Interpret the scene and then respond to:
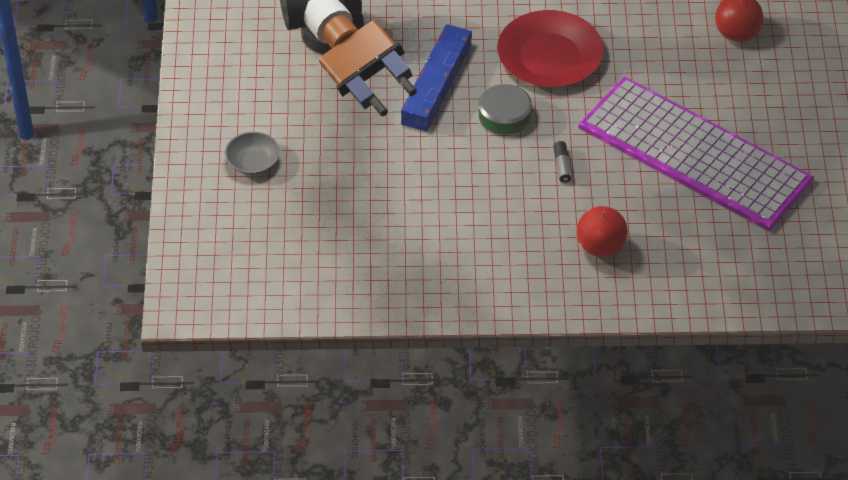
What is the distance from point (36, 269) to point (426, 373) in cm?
75.4

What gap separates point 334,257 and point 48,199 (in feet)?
3.416

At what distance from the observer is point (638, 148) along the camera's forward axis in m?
3.945

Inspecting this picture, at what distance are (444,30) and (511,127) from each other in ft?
0.741

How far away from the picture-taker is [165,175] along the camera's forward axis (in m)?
3.934

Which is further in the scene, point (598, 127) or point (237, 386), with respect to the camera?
point (237, 386)

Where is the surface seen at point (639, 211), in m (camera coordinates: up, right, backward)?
(0.044, 0.335, -3.885)

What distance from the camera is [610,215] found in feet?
12.426

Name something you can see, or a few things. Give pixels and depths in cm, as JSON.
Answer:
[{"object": "can", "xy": [505, 109], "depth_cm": 397.4}, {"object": "bowl", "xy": [252, 152], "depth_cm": 395.9}]

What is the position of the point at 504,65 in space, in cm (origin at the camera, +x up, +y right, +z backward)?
(28.3, 13.1, -405.5)

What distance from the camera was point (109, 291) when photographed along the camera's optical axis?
4554 millimetres

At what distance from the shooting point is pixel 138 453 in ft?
14.198

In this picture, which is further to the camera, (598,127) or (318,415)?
(318,415)

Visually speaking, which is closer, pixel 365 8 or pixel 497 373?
pixel 365 8

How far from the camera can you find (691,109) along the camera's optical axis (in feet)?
13.192

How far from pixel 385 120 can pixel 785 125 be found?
0.640 m

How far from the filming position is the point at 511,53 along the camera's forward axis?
408.6 centimetres

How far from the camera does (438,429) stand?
171.60 inches
